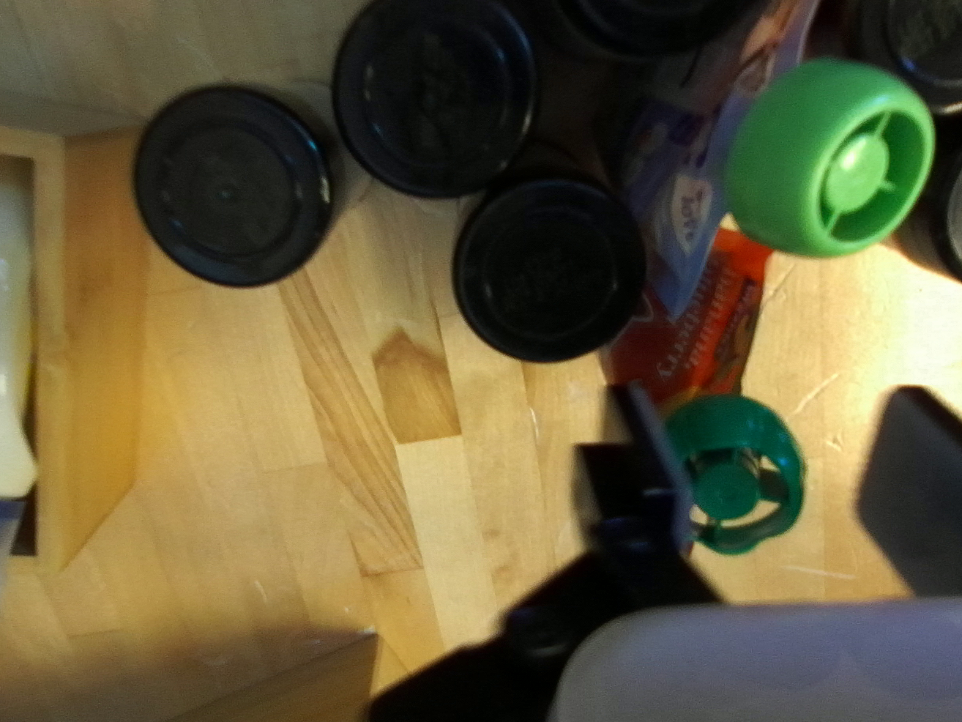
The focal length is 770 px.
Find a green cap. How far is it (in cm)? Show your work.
Position in the image: (836, 137)
Opposite edges: (742, 122), (917, 197)
Apparent size = sqrt((917 - 742)^2 + (197 - 122)^2) = 190 px
Real size ≈ 3.2 cm
Distance = focal length * real size / apparent size = 770 * 3.2 / 190 = 13.0 cm
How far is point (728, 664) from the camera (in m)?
0.075
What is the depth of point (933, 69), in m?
0.156
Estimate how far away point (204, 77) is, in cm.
25.9
